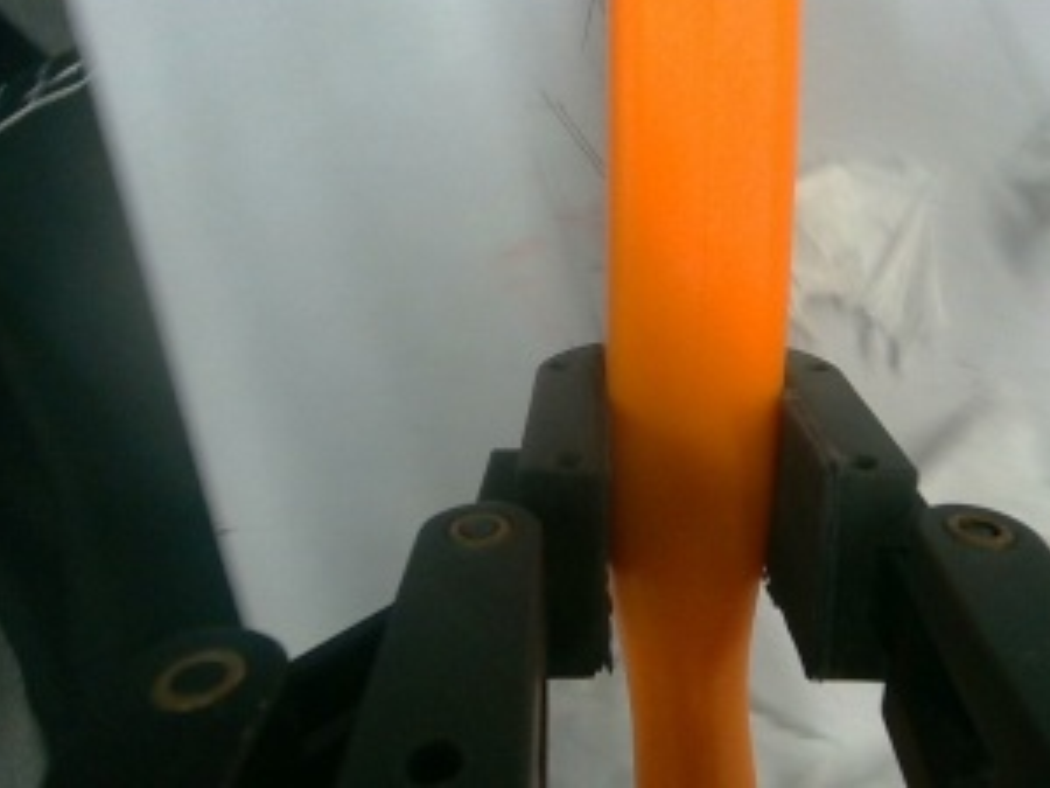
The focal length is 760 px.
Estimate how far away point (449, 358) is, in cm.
16.8
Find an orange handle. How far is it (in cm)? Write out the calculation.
Location: (705, 5)
Endpoints: (610, 367), (782, 367)
Size in the image = 782 − 610 = 172 px
True size ≈ 2.0 cm
Depth = focal length × true size ÷ size in the image = 760 × 2.0 ÷ 172 = 8.8 cm
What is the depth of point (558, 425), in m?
0.086
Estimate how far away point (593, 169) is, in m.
0.167
